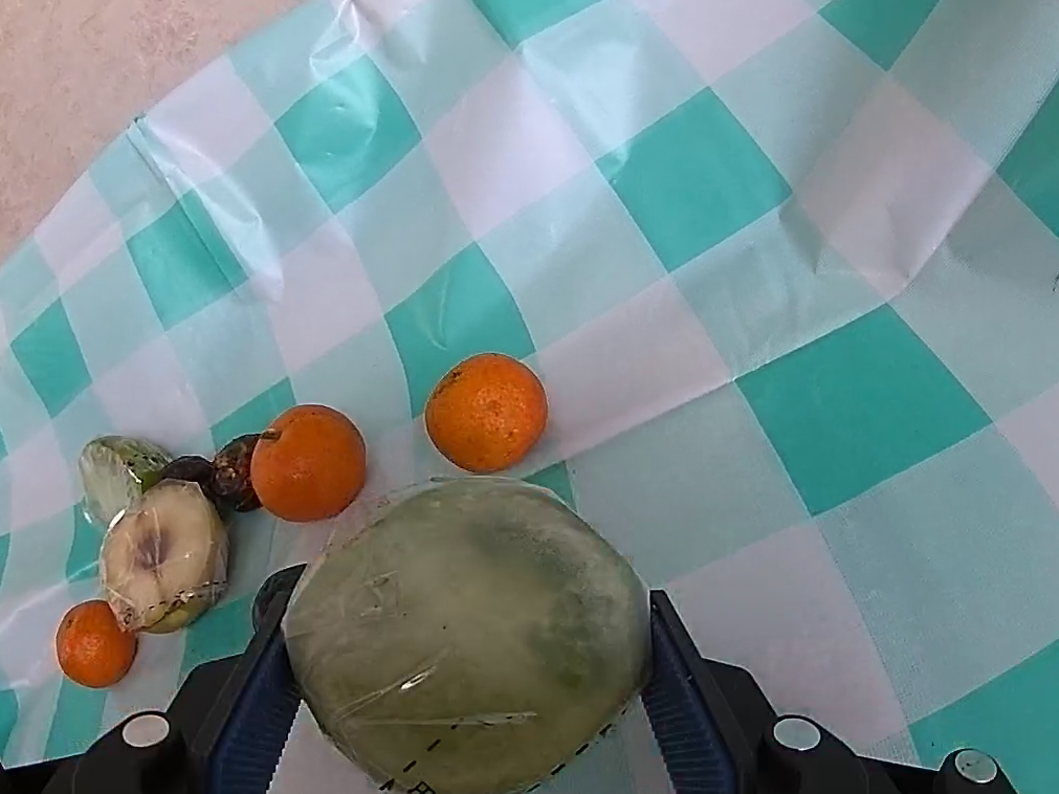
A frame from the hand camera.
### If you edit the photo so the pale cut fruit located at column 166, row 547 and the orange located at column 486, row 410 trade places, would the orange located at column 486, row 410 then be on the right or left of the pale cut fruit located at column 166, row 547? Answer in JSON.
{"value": "left"}

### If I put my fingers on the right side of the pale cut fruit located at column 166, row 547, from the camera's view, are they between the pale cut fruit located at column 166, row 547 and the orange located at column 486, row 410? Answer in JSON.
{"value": "yes"}

